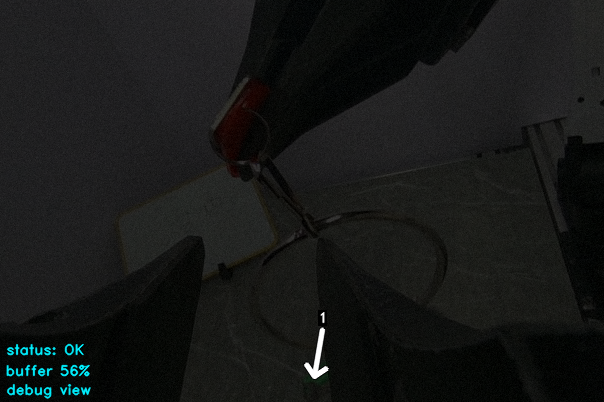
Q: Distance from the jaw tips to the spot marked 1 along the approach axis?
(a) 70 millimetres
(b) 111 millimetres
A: a
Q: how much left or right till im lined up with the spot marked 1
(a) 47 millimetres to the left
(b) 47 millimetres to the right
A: b
